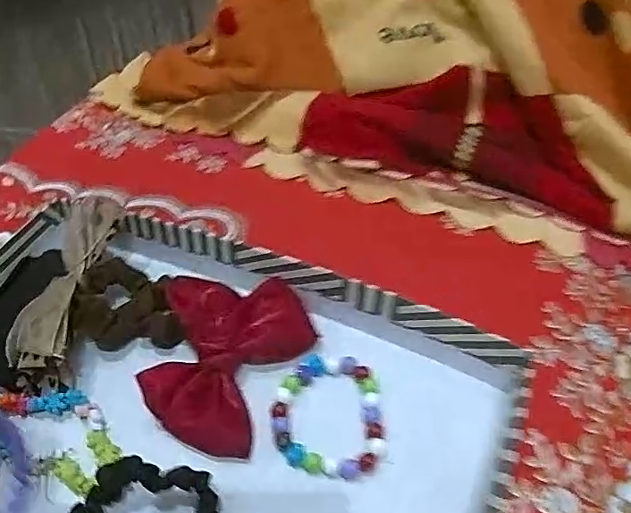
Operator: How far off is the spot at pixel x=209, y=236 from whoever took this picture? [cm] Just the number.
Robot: 33.3
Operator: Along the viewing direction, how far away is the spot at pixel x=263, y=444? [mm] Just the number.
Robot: 264
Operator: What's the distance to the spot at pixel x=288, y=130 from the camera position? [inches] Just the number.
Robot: 18.8
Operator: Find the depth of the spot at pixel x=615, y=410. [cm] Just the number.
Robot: 29.8
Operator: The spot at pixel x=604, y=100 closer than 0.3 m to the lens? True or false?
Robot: false
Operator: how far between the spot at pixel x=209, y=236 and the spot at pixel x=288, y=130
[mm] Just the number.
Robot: 181
